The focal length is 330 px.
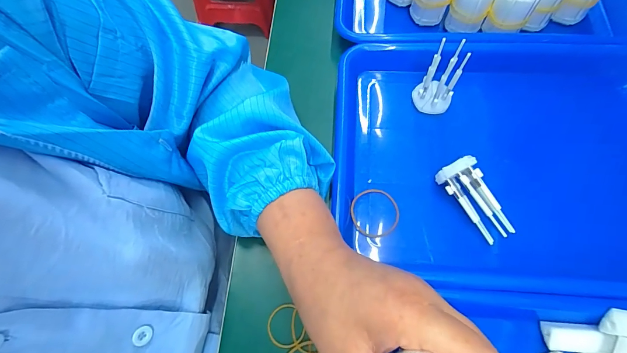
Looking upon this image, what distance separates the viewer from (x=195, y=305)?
24.3 cm

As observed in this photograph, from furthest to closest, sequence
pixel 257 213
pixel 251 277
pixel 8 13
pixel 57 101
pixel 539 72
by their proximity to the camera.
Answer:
pixel 539 72
pixel 251 277
pixel 257 213
pixel 57 101
pixel 8 13

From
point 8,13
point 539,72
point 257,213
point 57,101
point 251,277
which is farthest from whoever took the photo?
point 539,72

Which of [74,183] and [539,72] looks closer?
[74,183]

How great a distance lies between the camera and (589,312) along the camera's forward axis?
248mm

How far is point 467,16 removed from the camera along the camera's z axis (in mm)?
356

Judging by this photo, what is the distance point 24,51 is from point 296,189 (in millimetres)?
172

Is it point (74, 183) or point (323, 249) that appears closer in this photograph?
point (74, 183)

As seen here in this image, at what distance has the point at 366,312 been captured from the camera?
17.6cm

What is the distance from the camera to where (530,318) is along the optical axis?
0.871ft

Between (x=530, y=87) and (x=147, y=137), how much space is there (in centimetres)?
38.5

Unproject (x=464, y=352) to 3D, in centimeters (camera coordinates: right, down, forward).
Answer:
(7.2, 8.3, 15.7)

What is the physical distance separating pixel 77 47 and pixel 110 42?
0.061 feet

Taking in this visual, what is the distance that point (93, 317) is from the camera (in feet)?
0.62

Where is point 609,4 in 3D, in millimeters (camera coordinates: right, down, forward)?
(328, -190, 365)

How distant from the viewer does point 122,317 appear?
20.4cm

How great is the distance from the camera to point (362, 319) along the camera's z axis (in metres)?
0.18

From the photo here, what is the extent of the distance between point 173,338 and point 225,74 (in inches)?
8.21

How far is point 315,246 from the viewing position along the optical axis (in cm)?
21.8

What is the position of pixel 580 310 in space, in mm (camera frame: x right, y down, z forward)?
(203, 101, 250)

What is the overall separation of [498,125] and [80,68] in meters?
0.40

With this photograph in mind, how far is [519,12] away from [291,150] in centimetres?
28.7

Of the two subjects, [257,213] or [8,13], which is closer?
[8,13]
